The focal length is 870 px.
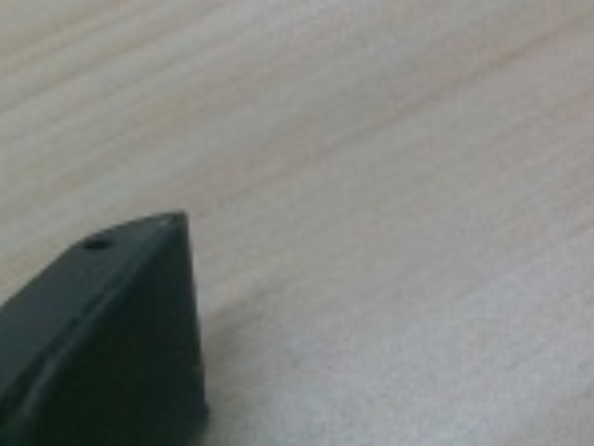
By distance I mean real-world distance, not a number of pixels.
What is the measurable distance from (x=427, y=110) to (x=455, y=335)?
0.036 metres

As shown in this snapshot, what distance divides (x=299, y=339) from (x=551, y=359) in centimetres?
3.5

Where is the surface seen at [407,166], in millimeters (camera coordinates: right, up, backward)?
(17, 8, -130)

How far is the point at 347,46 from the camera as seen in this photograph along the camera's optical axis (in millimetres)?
140

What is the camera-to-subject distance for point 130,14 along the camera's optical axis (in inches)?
5.81

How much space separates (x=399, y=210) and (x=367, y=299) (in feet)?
0.047

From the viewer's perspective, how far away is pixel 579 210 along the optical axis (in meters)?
0.123

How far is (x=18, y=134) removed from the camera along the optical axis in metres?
0.140

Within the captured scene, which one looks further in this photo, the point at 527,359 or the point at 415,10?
the point at 415,10

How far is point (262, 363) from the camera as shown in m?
0.122

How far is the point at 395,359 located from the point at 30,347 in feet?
0.188

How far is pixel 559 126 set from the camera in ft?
0.425

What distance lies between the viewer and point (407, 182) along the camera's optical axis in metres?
0.129

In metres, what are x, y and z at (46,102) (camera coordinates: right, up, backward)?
(-0.038, 0.019, -0.142)

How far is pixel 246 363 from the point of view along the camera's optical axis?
122mm

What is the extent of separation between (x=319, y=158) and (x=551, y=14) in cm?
4.5

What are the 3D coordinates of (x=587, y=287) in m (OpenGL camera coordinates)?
(0.041, -0.009, -0.119)

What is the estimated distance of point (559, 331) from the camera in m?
0.117
